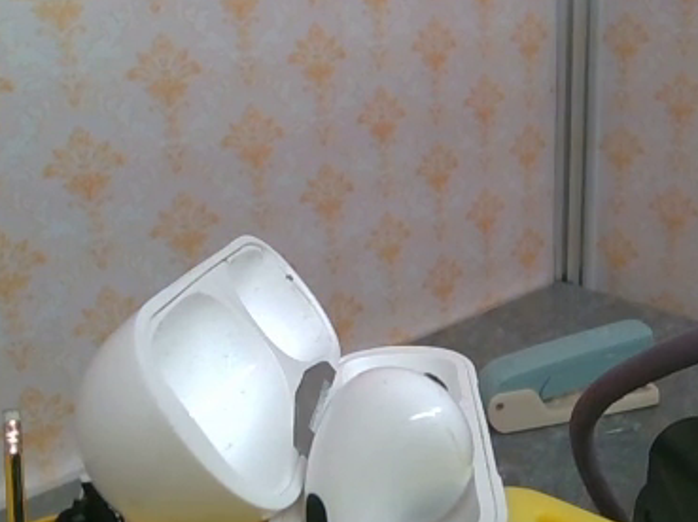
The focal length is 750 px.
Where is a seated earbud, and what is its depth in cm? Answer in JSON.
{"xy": [392, 451], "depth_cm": 7.2}
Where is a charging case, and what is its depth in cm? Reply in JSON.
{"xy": [195, 392], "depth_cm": 7.3}
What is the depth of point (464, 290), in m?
0.847
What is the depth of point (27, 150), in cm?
52.5
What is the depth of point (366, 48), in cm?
69.6
